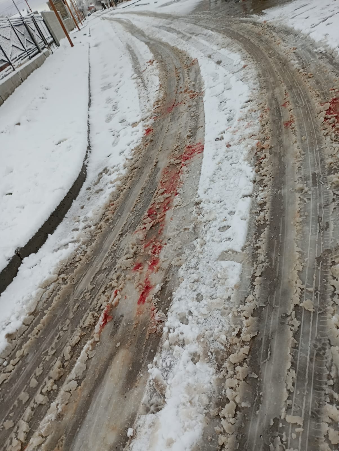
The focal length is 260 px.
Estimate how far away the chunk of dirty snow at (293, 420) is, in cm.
183.9
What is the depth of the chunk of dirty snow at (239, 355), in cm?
221.1
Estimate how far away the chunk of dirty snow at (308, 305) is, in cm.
232.6
